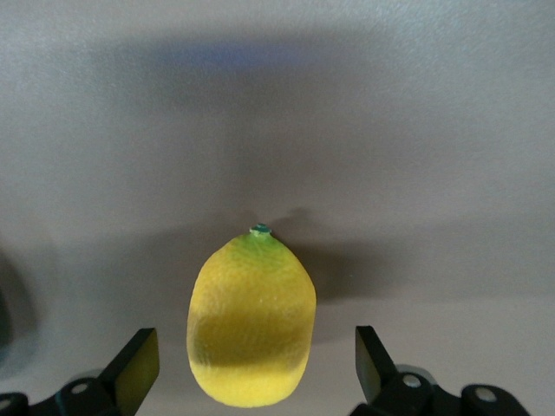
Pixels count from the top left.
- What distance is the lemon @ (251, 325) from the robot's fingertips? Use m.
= 0.02
